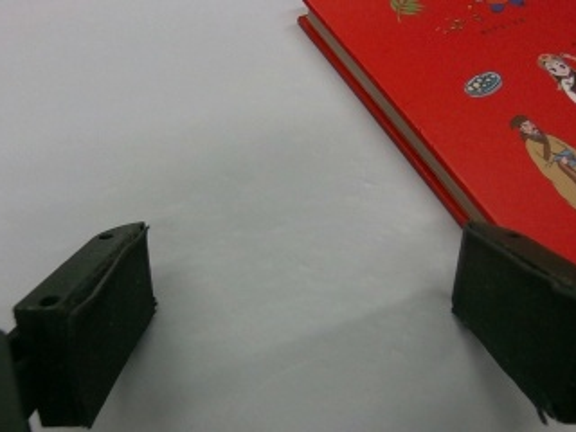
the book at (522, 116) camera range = 121 mm
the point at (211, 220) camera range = 113 mm
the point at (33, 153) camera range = 122 mm
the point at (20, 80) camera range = 138 mm
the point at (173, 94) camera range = 137 mm
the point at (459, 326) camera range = 100 mm
